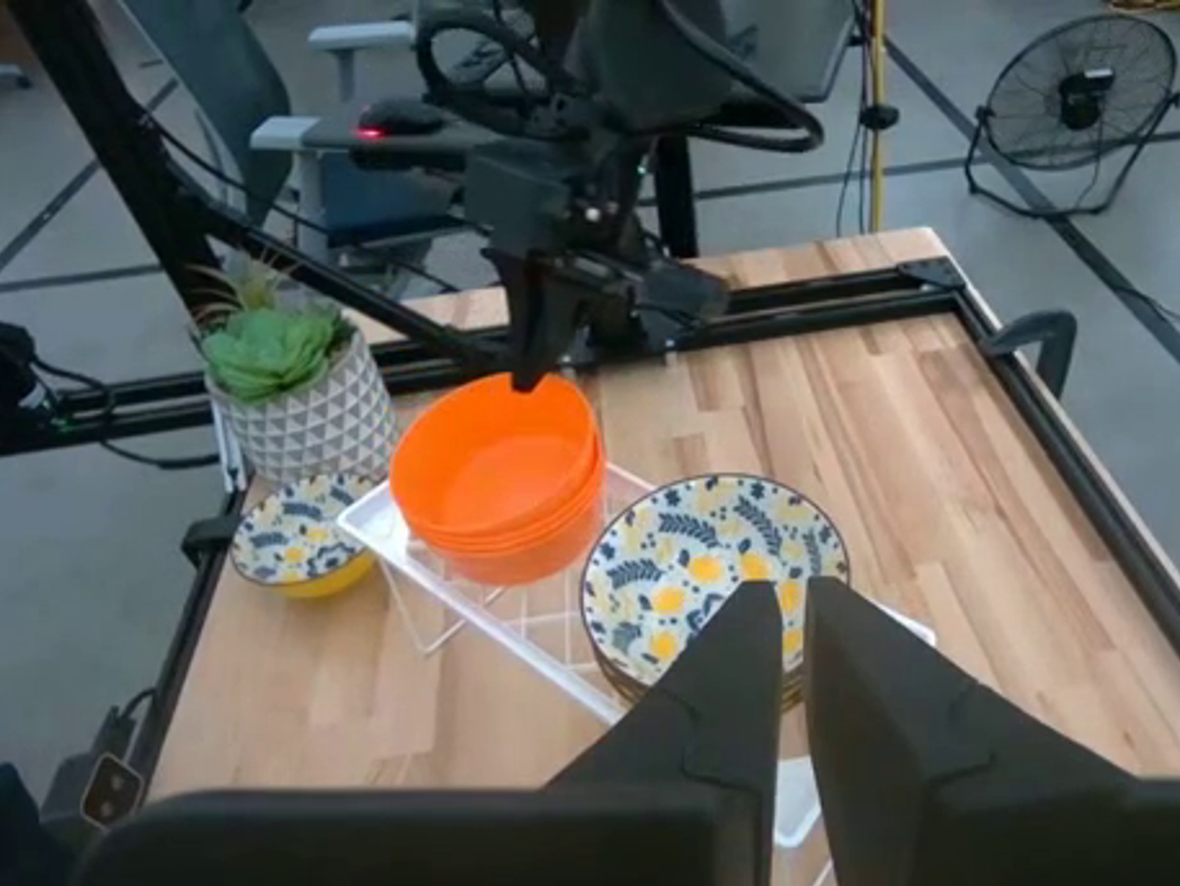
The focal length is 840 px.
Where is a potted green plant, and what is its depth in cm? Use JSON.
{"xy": [293, 378], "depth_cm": 67.6}
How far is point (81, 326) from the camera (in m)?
2.609
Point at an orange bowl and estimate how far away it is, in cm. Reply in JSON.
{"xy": [499, 448], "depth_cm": 52.8}
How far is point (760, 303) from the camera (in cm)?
92.1
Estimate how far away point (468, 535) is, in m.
0.441
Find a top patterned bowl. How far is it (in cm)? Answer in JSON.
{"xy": [724, 530], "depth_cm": 43.1}
